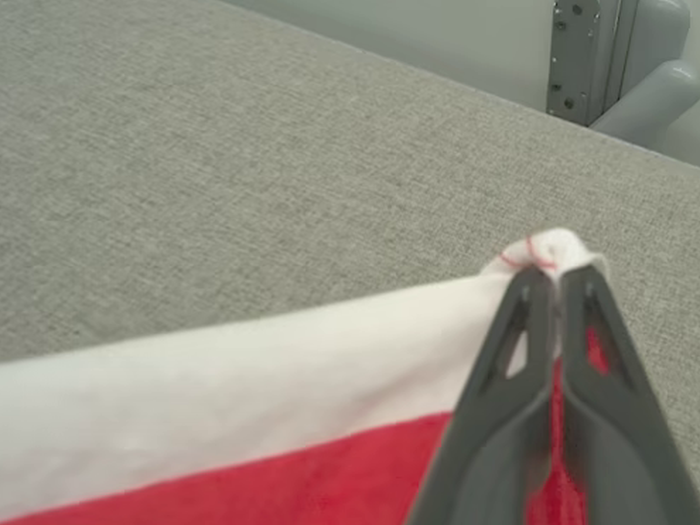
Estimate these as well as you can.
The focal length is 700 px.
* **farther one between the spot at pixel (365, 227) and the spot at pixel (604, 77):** the spot at pixel (604, 77)
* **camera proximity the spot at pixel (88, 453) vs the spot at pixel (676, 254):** the spot at pixel (88, 453)
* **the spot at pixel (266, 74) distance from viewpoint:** 0.266m
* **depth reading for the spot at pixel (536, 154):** 0.229m
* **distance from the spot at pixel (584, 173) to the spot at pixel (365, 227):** 0.075m
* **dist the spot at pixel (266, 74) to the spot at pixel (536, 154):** 0.103m
